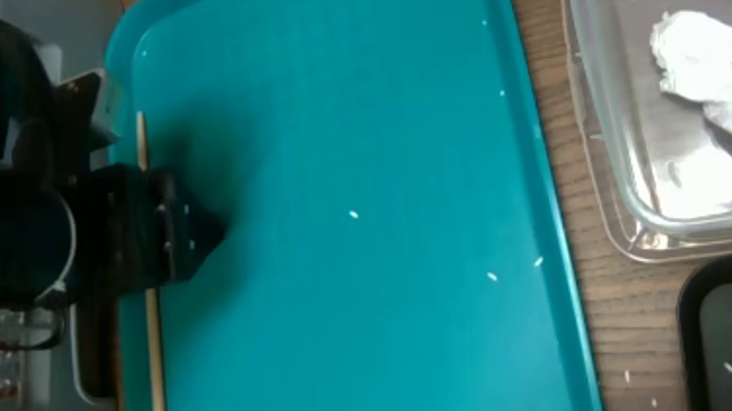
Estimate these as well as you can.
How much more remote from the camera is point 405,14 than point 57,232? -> 3.6 inches
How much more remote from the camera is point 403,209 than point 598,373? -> 2.3 inches
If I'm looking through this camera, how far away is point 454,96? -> 14.6 inches
